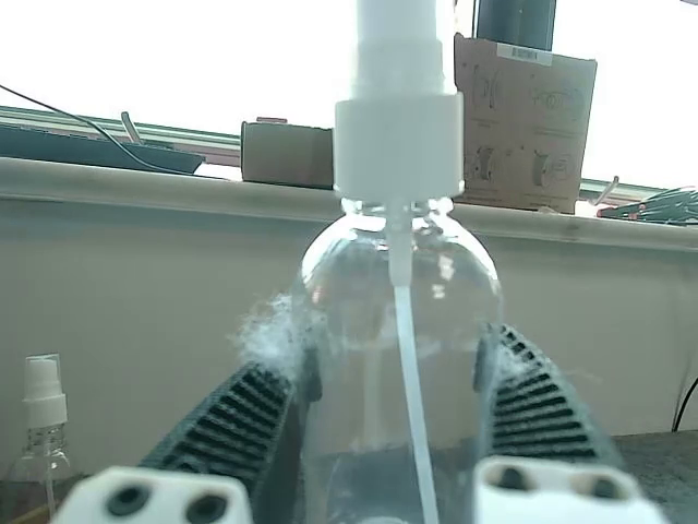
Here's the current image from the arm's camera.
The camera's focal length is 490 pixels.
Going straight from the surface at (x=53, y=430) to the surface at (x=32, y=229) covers 0.195m.
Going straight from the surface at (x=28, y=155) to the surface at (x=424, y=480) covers 0.399m.
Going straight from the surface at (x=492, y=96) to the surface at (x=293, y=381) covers 0.516m.
